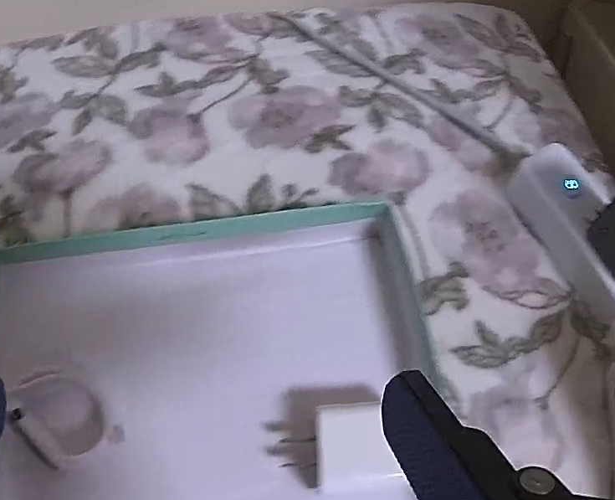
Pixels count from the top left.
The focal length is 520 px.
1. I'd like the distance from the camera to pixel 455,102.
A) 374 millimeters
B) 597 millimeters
A)
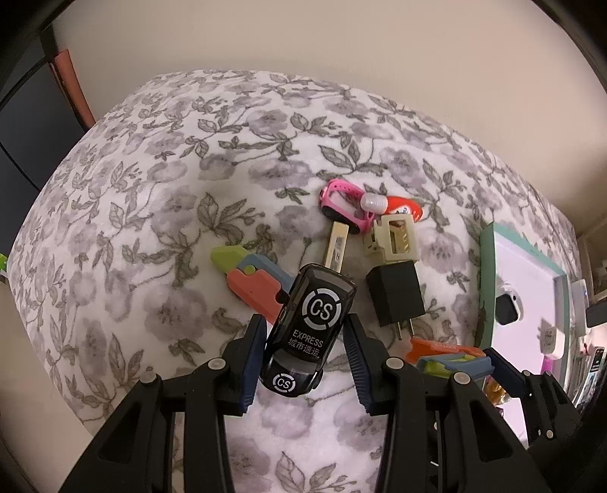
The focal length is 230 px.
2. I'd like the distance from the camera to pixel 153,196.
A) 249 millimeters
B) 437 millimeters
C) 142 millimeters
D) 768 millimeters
A)
